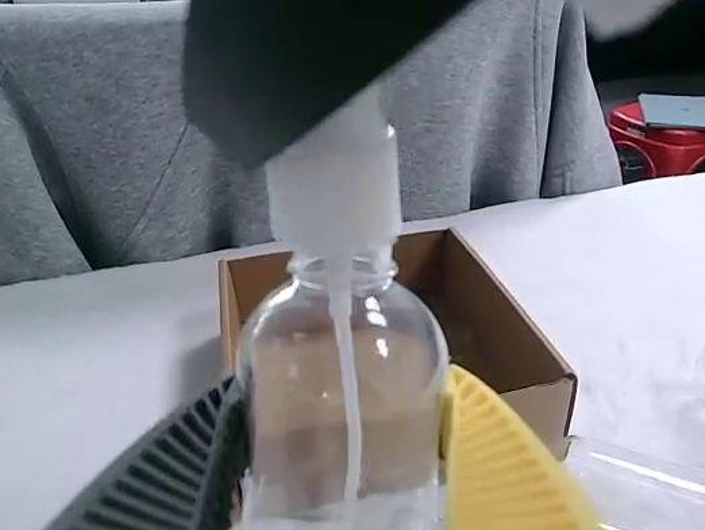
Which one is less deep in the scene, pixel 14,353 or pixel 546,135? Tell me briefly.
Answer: Between pixel 546,135 and pixel 14,353, the nearer to the camera turns out to be pixel 14,353.
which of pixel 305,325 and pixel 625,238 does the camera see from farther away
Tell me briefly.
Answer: Of pixel 305,325 and pixel 625,238, the one sitting further away is pixel 625,238.
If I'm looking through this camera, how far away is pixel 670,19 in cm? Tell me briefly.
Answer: Seen from the camera, pixel 670,19 lies at a depth of 172.1 cm.
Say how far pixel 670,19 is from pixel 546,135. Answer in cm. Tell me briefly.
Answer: Straight-line distance, pixel 670,19 to pixel 546,135: 152.9 cm.
